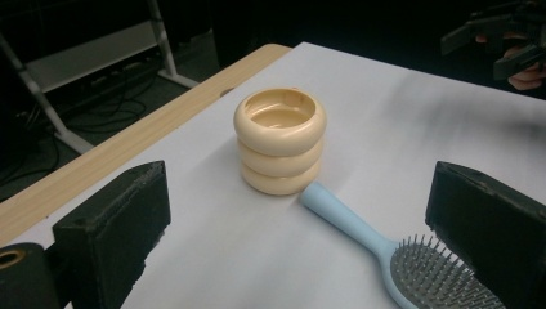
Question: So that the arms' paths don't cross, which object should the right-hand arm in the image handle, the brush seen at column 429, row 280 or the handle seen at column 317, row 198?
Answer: the brush

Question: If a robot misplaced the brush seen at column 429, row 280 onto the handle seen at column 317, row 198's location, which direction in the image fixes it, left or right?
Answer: right

